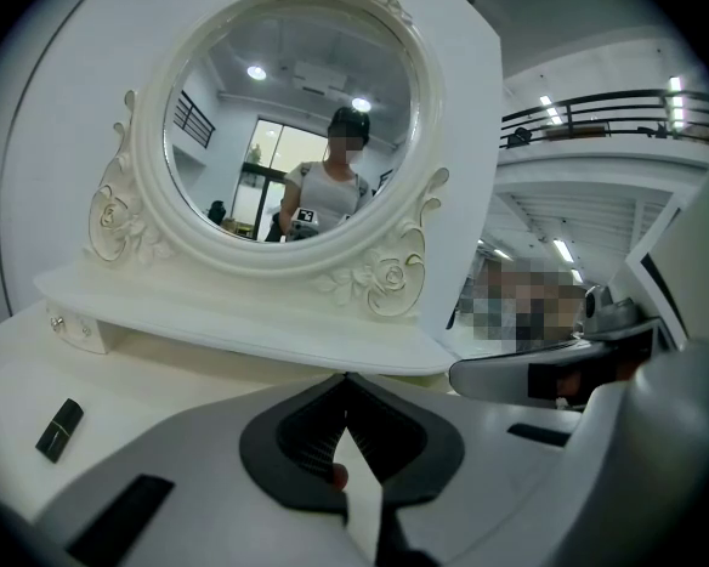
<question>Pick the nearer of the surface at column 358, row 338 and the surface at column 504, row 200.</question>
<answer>The surface at column 358, row 338 is in front.</answer>
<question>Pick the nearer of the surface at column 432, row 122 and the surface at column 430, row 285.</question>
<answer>The surface at column 432, row 122 is in front.</answer>
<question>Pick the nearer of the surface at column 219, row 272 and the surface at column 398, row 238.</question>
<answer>The surface at column 219, row 272 is in front.</answer>
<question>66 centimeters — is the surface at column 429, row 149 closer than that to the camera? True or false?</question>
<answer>True</answer>
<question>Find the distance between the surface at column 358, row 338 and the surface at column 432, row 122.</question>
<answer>roughly 41.3 centimeters</answer>
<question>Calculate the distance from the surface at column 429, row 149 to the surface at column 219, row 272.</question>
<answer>Estimated: 41.2 centimeters.</answer>
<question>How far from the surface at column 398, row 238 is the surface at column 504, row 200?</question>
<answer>Approximately 327.7 centimeters.</answer>
